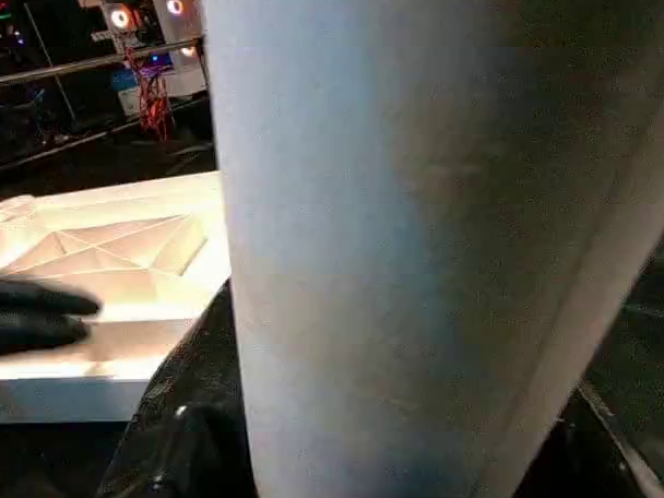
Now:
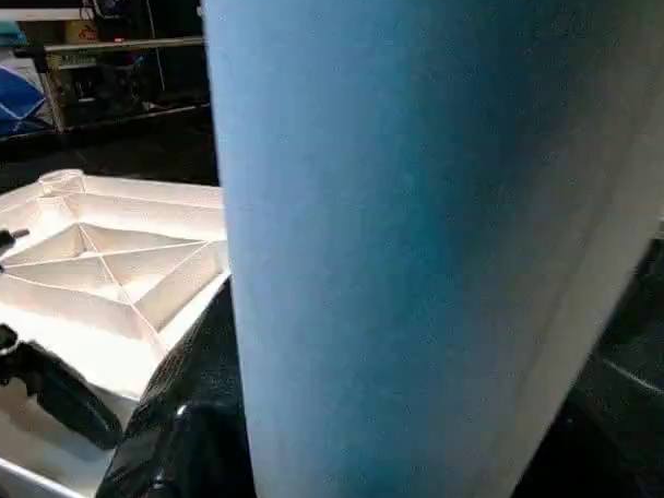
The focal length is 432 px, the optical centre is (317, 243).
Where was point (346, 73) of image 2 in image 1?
out of view
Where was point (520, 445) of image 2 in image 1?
on the gripper
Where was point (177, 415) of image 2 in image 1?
on the gripper
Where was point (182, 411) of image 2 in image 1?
on the gripper
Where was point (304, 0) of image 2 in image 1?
out of view
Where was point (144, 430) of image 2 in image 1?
on the gripper
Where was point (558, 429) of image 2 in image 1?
on the gripper
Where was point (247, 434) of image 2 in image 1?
on the gripper
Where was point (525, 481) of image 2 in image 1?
on the gripper
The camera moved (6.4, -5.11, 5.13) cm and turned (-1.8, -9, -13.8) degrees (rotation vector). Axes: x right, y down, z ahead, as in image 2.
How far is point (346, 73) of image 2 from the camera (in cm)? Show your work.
Match in image 1: out of view, so can't triangulate
Estimated depth ~ 4.1 cm
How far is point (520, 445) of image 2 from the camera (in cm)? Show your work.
Match in image 1: it moves with the camera, so can't triangulate
Estimated depth ~ 6.3 cm
